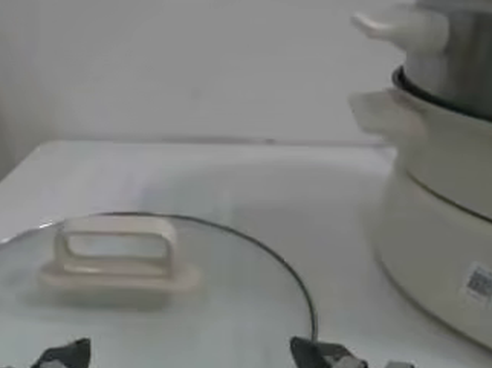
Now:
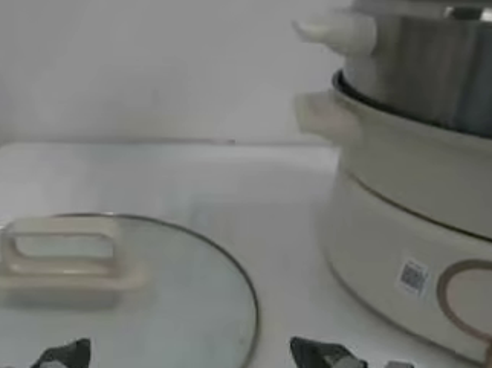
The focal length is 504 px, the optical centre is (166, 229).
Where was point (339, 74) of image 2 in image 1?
[400, 71]
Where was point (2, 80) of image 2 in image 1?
[43, 78]
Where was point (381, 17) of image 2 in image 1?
[452, 13]
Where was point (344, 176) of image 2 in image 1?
[402, 177]
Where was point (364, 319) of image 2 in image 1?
[422, 326]
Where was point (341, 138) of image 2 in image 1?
[403, 138]
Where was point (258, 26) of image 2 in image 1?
[303, 24]
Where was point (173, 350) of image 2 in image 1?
[227, 353]
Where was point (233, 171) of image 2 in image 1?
[275, 171]
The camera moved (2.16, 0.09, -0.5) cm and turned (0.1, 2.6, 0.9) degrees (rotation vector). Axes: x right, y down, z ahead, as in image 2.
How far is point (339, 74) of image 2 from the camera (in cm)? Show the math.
In image 1: (400, 71)
Lens distortion: small
Corrected for the turn = (400, 71) rotated by (-0.1, -2.6, -0.9) degrees = (370, 72)
Disparity in x = 370 - 339 = 31 px
Pixels from centre = 370 - 166 = 204 px
Depth = (focal length * move right - pixels from centre * move ahead) / disparity = (504 * 2.16 - 204 * (-0.5)) / 31 = (1088.64 - (-102)) / 31 = 1190.64 / 31 = 38.4 cm
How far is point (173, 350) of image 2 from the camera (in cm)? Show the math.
In image 1: (227, 353)
Lens distortion: small
Corrected for the turn = (227, 353) rotated by (-0.1, -2.6, -0.9) degrees = (206, 353)
Disparity in x = 206 - 173 = 33 px
Pixels from centre = 206 - 166 = 40 px
Depth = (focal length * move right - pixels from centre * move ahead) / disparity = (504 * 2.16 - 40 * (-0.5)) / 33 = (1088.64 - (-20)) / 33 = 1108.64 / 33 = 33.6 cm
